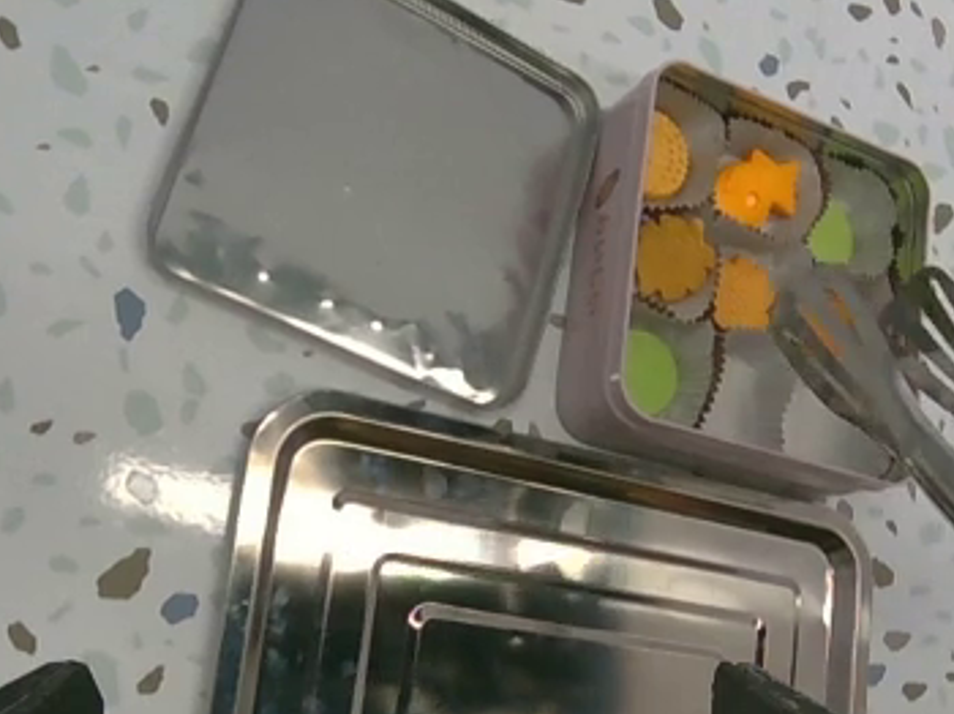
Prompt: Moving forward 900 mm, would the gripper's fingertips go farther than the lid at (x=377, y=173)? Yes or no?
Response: Yes.

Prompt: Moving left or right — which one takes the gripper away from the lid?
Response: right

